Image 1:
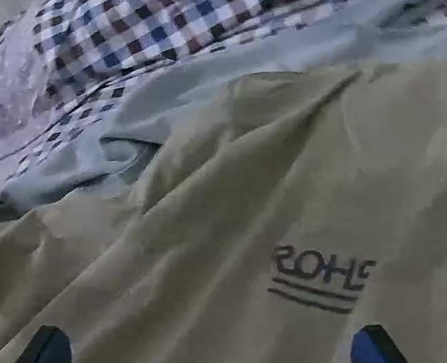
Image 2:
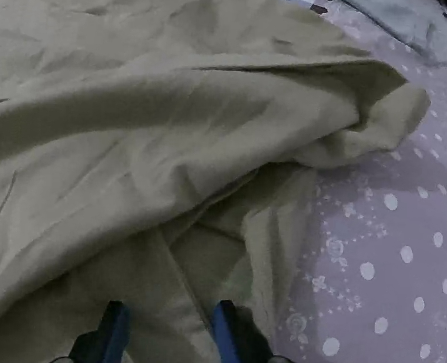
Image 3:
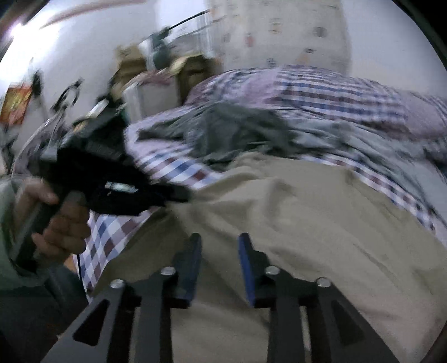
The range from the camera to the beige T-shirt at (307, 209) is 20.3 cm.
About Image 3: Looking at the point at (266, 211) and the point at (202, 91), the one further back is the point at (202, 91).
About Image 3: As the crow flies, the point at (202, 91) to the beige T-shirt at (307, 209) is 100.5 cm.
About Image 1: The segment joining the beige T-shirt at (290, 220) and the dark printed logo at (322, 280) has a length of 5.3 cm.
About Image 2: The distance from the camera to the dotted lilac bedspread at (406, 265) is 13.9 cm.
